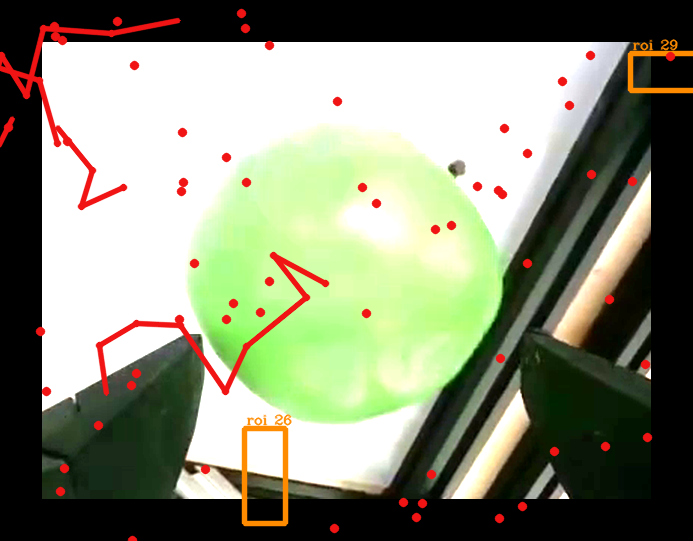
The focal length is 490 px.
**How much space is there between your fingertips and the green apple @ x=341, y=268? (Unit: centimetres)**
2.2

